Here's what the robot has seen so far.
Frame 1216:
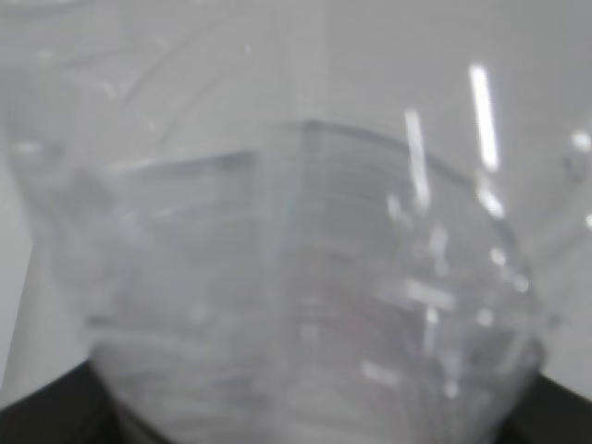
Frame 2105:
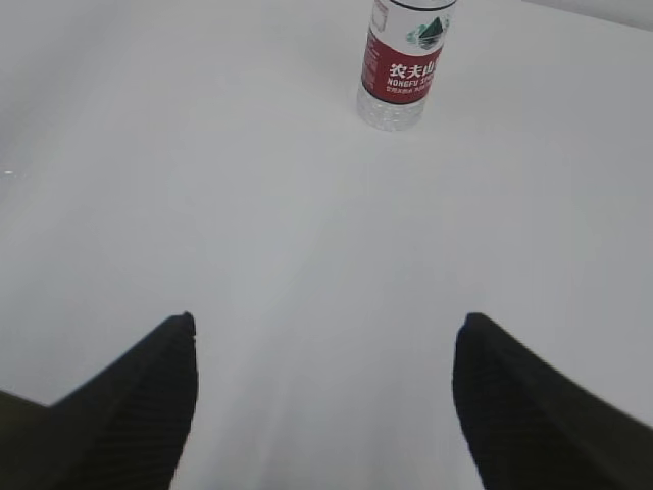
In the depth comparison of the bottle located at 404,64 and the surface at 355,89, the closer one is the bottle located at 404,64.
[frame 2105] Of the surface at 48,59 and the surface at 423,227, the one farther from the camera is the surface at 48,59.
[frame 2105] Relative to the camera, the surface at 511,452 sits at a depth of 90 millimetres.
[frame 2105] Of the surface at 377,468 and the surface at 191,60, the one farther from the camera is the surface at 191,60.
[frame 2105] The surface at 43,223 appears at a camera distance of 380 millimetres.
